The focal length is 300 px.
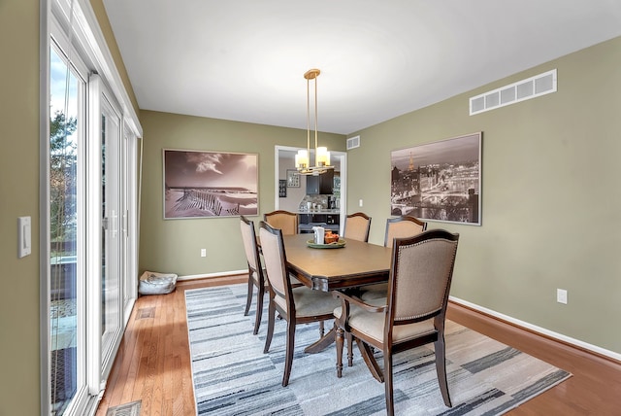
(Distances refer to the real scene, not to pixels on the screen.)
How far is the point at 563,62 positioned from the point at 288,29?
7.61 feet

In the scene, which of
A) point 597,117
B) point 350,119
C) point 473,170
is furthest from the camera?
point 350,119

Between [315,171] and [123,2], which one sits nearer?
[123,2]

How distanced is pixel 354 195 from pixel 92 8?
13.9ft

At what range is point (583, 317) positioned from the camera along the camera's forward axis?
7.84ft

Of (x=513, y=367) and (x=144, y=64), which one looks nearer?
(x=513, y=367)

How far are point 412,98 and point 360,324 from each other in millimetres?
2823

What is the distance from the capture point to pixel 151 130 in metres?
3.99

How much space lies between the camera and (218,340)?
2.49m

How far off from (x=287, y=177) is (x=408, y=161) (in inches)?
161

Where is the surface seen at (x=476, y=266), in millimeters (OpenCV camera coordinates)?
(1820, 642, 3236)

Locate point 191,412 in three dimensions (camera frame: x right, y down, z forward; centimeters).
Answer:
(-67, 115, 167)

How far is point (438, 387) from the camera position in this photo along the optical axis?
73.7 inches

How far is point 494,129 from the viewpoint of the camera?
3.03 metres

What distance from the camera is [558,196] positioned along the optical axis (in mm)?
2539

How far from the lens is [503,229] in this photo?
2.97 metres

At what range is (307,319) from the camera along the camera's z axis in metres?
1.97

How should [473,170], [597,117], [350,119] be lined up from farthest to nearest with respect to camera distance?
[350,119]
[473,170]
[597,117]

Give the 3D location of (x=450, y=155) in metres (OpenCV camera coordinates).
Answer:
(1.64, -0.62, 3.46)

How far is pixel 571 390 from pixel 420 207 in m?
2.31

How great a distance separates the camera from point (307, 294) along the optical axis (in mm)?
2229

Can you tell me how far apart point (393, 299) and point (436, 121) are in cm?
289

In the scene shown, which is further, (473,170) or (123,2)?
(473,170)
